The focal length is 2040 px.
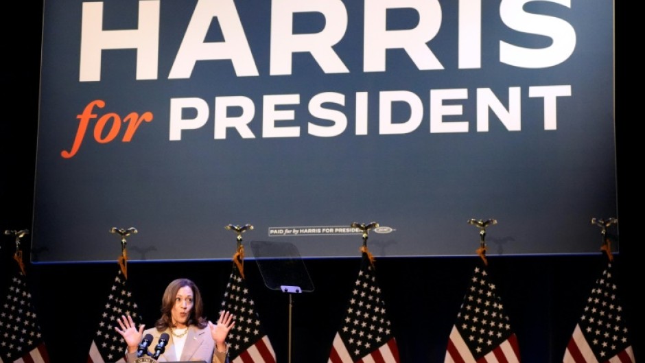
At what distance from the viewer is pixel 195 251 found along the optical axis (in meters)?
13.5

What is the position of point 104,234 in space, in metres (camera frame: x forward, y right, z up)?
(13.82, -1.47, -0.36)

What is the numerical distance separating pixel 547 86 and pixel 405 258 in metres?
1.52

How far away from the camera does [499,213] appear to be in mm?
13047

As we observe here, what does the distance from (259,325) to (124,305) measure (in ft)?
3.16

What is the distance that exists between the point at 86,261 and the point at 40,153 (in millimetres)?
956

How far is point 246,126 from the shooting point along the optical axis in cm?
1390

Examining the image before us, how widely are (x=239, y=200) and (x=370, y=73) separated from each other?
1.23m

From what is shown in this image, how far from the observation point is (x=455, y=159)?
43.7ft

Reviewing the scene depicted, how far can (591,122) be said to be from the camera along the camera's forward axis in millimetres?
13094

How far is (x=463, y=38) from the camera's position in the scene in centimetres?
1366

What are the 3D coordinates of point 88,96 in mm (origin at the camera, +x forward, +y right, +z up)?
(14336, -1645, 597)

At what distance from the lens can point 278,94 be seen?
13.9m

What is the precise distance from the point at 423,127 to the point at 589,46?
1212 mm

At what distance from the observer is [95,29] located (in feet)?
47.8

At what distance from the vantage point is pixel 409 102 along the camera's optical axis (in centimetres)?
1360

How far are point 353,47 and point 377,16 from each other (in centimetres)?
28

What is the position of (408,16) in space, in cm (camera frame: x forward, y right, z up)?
(1389, 59, 112)
